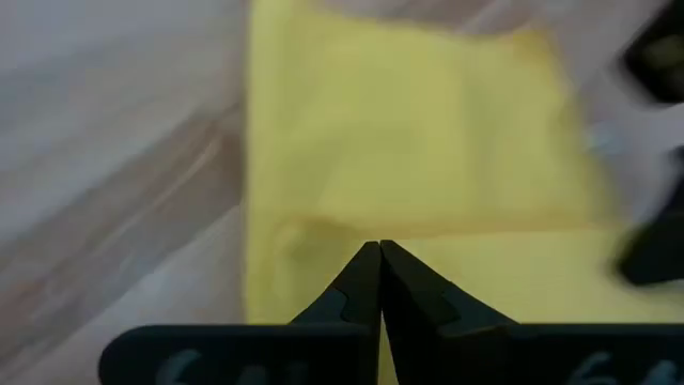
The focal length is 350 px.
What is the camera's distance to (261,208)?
0.130 meters

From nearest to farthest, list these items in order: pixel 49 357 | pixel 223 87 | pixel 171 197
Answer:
pixel 49 357
pixel 171 197
pixel 223 87

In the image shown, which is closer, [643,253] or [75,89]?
[75,89]

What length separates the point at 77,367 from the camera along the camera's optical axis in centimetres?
9.3

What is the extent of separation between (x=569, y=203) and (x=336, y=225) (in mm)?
135

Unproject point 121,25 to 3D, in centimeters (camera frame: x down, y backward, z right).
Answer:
(-7.3, -14.6, -9.6)

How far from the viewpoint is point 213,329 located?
0.114 feet

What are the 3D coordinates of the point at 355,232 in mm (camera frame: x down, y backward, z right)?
(14, -137, 4)

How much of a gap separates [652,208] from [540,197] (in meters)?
0.087

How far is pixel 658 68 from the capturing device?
16.8 cm

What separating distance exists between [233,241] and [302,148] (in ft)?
0.161

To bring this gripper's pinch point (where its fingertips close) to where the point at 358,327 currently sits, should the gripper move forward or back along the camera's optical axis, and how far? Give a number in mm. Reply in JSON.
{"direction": "back", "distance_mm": 74}

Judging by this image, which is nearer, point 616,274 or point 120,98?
point 120,98

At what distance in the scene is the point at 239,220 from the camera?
0.125m

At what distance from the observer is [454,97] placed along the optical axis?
0.610ft

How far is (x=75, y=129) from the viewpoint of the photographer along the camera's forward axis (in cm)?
12.1

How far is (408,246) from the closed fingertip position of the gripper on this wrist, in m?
0.036

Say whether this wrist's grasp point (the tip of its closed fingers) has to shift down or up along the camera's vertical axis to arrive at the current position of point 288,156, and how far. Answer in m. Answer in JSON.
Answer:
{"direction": "up", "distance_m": 0.035}

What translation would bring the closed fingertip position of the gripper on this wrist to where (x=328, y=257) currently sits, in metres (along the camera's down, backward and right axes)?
(0.004, -0.020, -0.016)

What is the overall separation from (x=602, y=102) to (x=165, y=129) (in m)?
0.278

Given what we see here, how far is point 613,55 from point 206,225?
351 millimetres

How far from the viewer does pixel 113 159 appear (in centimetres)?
12.0

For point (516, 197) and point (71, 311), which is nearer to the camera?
point (71, 311)

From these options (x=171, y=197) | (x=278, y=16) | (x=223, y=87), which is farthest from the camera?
(x=278, y=16)

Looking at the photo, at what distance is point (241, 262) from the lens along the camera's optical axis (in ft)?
0.390

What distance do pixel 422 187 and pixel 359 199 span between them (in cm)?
3.2

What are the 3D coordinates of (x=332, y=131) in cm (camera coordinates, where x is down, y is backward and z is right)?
(-2.9, -15.5, -0.5)
